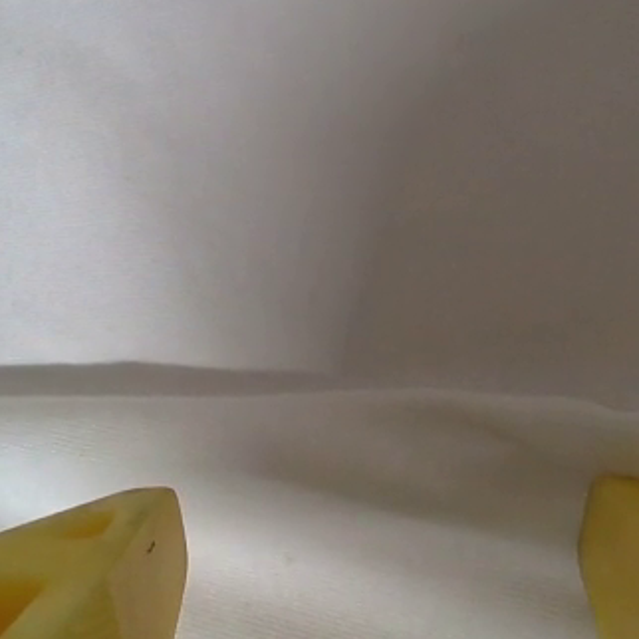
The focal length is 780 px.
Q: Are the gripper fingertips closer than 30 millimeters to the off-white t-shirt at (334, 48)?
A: no
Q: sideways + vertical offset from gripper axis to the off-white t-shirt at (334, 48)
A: 7 millimeters left, 50 millimeters up
